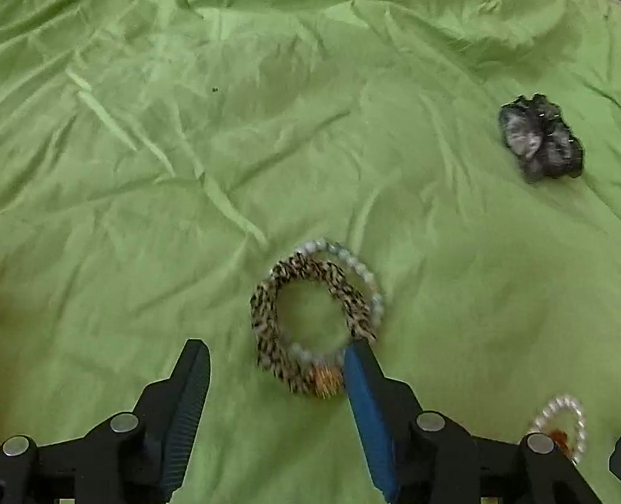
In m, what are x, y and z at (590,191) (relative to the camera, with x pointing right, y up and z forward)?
(0.308, 0.065, 0.326)

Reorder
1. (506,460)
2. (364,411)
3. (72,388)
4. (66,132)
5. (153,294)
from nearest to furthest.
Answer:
(506,460) < (364,411) < (72,388) < (153,294) < (66,132)

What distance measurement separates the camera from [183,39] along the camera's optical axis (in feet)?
0.772

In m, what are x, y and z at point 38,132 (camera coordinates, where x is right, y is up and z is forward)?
(-0.148, 0.067, 0.161)

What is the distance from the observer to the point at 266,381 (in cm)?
14.3

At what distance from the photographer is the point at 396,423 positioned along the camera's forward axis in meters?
0.077

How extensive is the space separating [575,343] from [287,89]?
26.9 centimetres

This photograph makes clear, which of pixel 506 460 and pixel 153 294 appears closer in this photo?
pixel 506 460

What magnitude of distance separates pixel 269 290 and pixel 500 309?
139 millimetres

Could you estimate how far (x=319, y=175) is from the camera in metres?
0.206

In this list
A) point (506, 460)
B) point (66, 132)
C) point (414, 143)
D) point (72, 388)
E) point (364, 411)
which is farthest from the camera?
point (414, 143)

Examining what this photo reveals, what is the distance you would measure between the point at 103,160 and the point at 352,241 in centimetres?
13.4

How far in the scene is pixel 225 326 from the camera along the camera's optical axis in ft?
0.489

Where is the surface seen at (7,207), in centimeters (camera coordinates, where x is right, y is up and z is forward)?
(-14.5, 2.2, 13.8)

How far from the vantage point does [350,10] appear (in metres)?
0.282

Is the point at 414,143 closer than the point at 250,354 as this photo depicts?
No

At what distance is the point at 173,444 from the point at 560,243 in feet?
1.019

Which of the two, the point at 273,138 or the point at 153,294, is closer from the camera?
the point at 153,294

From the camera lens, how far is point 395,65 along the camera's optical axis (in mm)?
291

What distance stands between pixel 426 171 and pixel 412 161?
0.012 metres

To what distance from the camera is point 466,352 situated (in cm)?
17.8

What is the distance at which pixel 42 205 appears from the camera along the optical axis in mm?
145

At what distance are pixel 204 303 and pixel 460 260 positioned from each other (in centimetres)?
14.5
